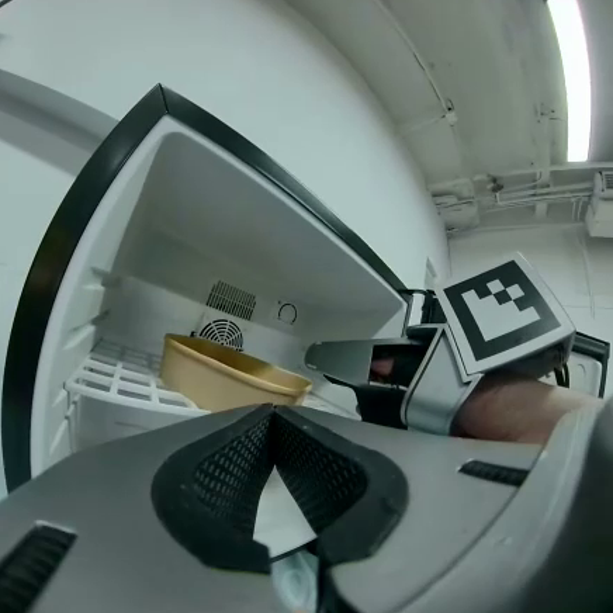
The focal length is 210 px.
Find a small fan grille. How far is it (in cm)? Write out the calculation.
Pixel: (220, 331)
Edges: (204, 325), (242, 338)
Span in the image = √((242 − 204)² + (338 − 325)²) = 40 px
True span ≈ 6.9 cm
Distance from the camera = focal length × true span / span in the image = 210 × 6.9 / 40 = 36.2 cm
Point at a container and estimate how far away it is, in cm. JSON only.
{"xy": [211, 374], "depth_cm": 17.9}
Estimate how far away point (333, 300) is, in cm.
36.1
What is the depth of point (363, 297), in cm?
31.0
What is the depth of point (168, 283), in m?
0.301
